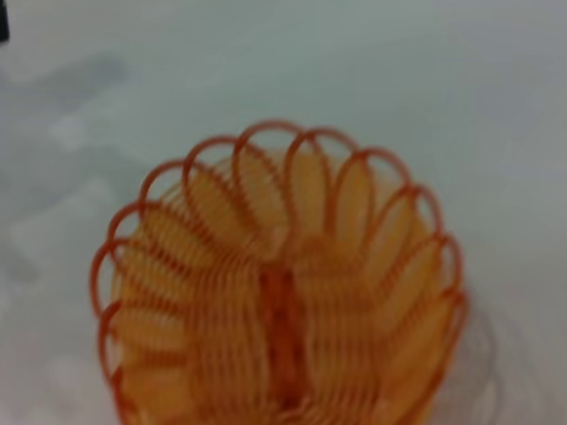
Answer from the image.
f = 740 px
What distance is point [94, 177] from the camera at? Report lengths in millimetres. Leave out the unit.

458

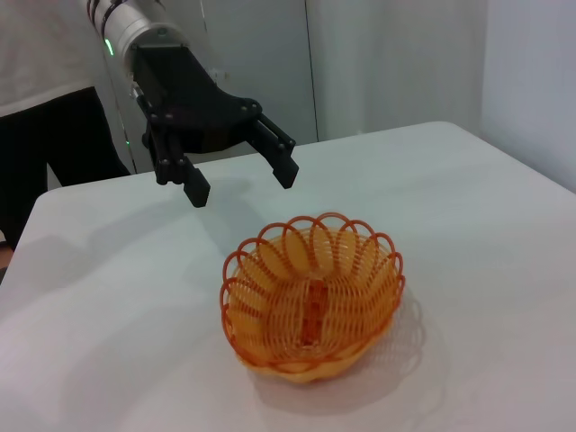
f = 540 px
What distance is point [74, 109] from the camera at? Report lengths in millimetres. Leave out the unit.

1192

